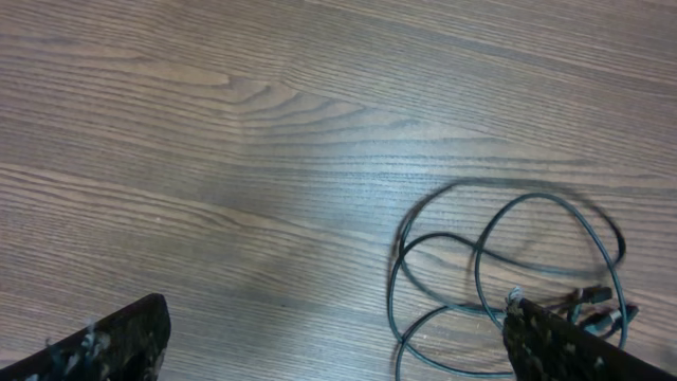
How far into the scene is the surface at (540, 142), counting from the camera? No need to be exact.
about 14 inches
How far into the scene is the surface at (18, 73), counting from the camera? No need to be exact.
about 12 inches
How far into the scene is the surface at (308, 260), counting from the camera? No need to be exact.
about 13 inches
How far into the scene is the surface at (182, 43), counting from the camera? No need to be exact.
about 13 inches
